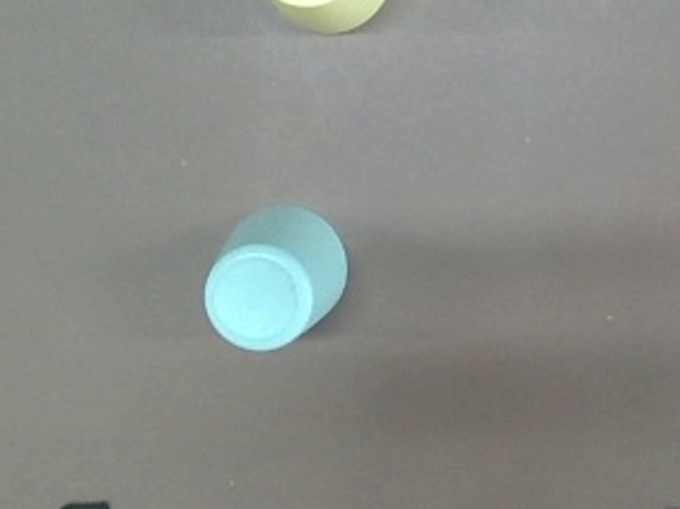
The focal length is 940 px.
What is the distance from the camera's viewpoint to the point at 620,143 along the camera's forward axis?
533 mm

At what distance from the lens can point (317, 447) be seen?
59.3cm

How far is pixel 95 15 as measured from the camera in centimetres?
56.2

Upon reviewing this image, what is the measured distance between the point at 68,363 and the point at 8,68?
0.182 m

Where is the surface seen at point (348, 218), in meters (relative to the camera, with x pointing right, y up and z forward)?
(0.006, 0.022, 0.564)

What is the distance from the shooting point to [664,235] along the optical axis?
0.539 m

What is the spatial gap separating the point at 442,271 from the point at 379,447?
11.8cm

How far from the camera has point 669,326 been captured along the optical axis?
54.9 cm

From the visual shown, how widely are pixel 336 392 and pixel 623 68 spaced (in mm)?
261

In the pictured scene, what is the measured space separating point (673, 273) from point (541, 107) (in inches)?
5.05

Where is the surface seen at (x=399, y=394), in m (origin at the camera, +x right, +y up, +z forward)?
(0.038, -0.085, 0.580)

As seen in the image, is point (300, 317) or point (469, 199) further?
point (469, 199)

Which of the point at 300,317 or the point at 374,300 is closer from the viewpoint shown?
the point at 300,317

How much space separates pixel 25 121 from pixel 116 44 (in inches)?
2.88

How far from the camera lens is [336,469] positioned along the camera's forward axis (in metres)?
0.594

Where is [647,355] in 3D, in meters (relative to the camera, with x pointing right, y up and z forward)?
(0.187, -0.062, 0.554)

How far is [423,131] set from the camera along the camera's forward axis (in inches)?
21.58

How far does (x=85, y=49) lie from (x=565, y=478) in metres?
0.389

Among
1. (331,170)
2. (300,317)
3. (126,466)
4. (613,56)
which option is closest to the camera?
(300,317)

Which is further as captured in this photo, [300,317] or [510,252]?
[510,252]

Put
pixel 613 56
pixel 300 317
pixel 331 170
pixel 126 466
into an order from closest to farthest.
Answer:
pixel 300 317, pixel 613 56, pixel 331 170, pixel 126 466

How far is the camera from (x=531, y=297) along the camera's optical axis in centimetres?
55.7

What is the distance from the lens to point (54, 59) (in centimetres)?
57.0
